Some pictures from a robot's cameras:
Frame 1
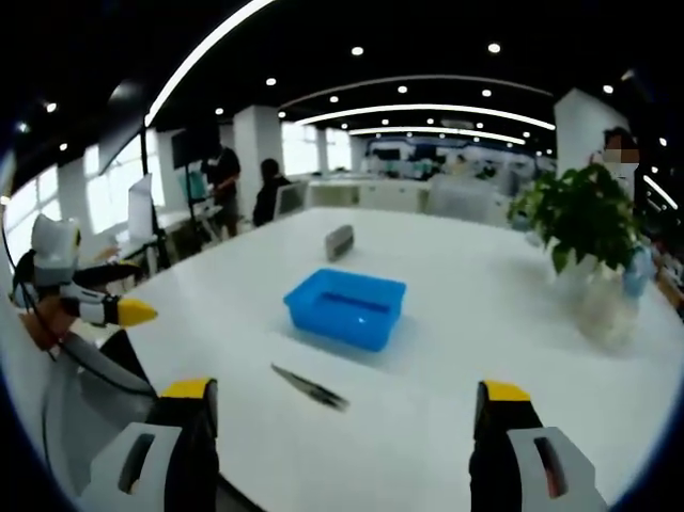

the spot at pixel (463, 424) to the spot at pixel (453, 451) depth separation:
0.03 meters
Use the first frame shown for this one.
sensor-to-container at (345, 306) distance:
0.41 meters
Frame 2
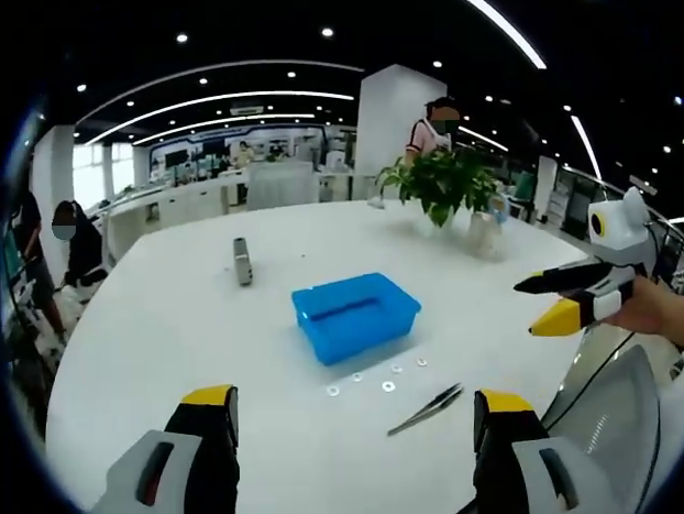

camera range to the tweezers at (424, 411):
0.22 meters
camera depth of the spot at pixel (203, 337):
0.32 meters
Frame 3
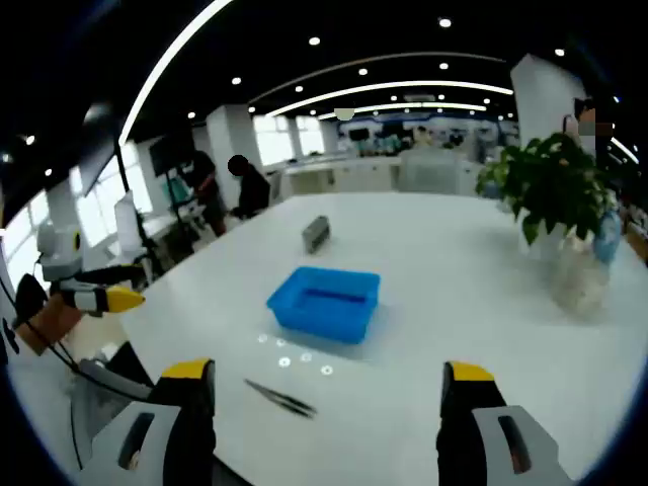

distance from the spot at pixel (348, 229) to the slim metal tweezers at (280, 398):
0.52 meters
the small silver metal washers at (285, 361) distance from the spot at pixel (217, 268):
0.39 meters
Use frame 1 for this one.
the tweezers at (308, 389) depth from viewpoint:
0.25 meters
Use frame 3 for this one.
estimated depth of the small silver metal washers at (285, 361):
0.29 meters
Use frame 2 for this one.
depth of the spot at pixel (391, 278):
0.51 meters
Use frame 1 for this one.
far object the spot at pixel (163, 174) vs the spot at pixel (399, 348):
the spot at pixel (163, 174)
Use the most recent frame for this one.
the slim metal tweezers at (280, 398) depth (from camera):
0.23 meters
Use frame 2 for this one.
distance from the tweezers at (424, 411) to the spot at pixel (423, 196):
0.61 meters
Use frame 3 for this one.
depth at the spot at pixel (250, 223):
0.85 meters
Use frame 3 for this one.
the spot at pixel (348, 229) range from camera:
0.66 meters
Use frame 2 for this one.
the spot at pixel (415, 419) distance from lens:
0.21 meters
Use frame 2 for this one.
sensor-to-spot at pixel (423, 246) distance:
0.69 meters
